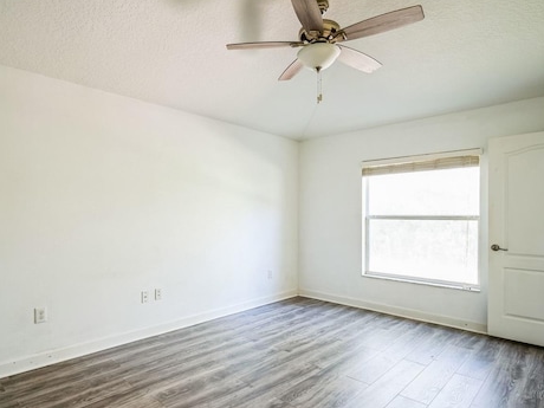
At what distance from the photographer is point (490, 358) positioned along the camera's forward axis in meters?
3.20

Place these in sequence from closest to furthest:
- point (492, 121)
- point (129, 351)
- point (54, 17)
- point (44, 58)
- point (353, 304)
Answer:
point (54, 17) → point (44, 58) → point (129, 351) → point (492, 121) → point (353, 304)

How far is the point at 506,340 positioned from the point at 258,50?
3.75m

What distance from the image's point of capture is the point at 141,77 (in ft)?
9.55

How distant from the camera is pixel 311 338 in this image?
3505 mm

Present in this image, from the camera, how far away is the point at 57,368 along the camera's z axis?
2591 mm

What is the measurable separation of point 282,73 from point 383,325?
3018 mm

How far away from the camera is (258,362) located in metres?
2.90

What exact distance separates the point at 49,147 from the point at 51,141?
0.06 metres

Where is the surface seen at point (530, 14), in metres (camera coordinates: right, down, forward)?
(1.54, -1.13, 2.27)

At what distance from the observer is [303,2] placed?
5.52 feet

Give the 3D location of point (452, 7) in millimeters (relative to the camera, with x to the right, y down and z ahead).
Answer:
(1043, -1150, 2163)

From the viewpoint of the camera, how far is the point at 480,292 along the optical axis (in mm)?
4007

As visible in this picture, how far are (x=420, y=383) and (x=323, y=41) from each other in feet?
8.31

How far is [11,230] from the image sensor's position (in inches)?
99.2

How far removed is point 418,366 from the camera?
9.78 feet

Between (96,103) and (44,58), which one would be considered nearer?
(44,58)

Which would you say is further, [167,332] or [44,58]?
[167,332]

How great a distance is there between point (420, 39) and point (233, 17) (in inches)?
51.8

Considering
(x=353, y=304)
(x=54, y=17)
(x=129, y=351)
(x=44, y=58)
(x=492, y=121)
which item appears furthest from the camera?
(x=353, y=304)

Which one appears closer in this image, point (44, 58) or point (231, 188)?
point (44, 58)

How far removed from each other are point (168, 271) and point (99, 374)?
4.24ft

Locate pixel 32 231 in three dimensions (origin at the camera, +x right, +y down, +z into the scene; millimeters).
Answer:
(-2038, 231, 2639)
